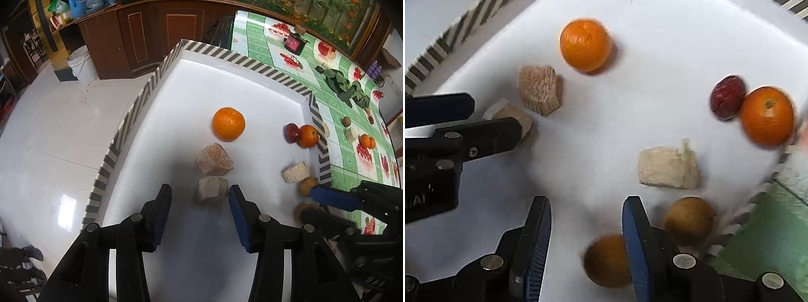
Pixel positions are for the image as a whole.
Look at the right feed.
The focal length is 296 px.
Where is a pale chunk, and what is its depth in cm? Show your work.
Pixel: (668, 167)
Edges: (637, 177), (698, 163)
Span in pixels = √((698 - 637)² + (177 - 163)²) = 63 px
True span ≈ 3.0 cm
Depth = focal length · true span / span in pixels = 296 · 3.0 / 63 = 14.1 cm
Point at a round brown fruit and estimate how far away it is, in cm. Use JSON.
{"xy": [607, 260], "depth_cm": 12.4}
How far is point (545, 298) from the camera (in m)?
0.138
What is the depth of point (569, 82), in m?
0.195
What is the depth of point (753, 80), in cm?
15.9
